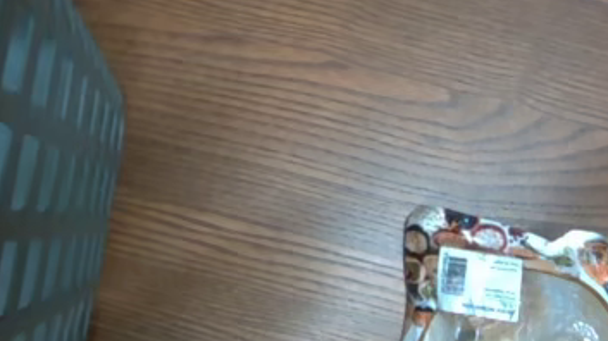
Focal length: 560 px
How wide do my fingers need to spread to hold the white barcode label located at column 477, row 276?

0.05 metres.

